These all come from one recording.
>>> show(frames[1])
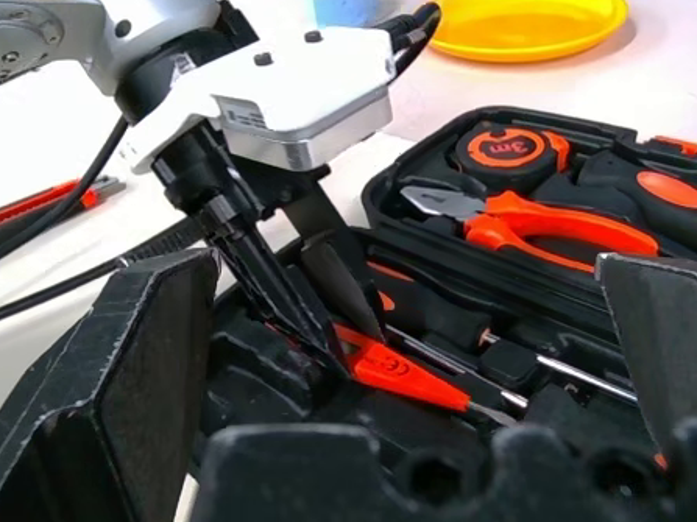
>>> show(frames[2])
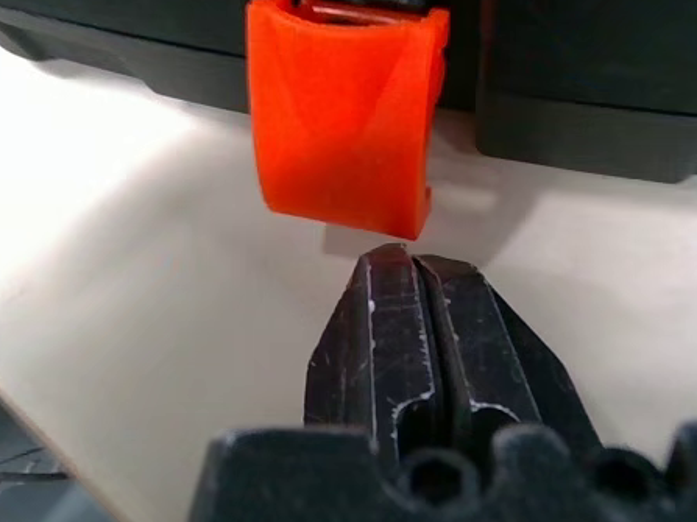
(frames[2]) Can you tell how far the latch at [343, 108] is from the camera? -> Its depth is about 0.083 m.
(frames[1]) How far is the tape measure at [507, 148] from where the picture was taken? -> 0.341 m or so.
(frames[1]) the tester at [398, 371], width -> Just about 0.015 m.
